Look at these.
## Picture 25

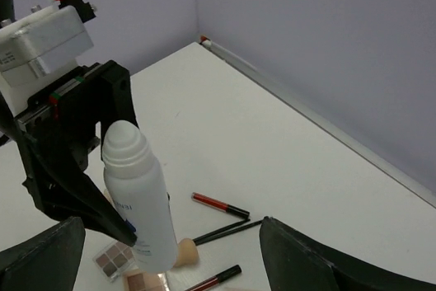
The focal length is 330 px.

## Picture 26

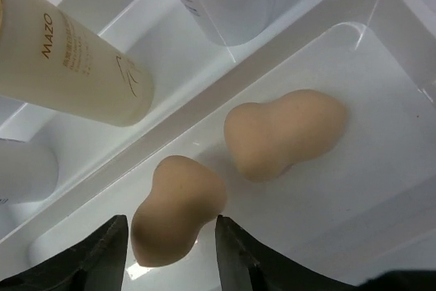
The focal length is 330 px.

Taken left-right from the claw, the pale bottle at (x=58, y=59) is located 1.7 inches left.
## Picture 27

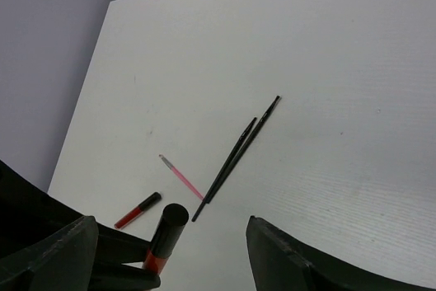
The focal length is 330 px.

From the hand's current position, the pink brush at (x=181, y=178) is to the right.
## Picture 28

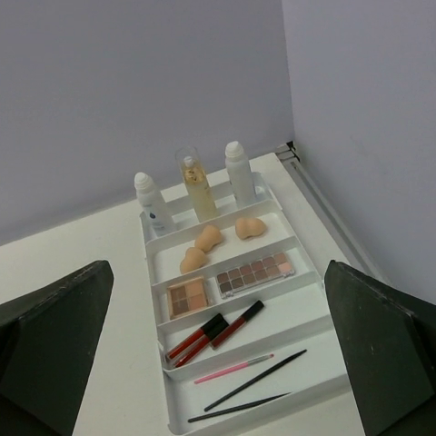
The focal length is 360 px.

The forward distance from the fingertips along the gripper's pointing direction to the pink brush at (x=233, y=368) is 3.4 inches.
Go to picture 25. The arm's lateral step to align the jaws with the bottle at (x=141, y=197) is 0.8 inches left.
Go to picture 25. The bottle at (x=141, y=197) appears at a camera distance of 9.1 inches.
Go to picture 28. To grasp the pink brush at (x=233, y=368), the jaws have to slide right.
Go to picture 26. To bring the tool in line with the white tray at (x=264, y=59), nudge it right.
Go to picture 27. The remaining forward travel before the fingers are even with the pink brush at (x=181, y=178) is 9.1 inches.
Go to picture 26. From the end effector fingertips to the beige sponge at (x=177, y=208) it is 0.5 inches.
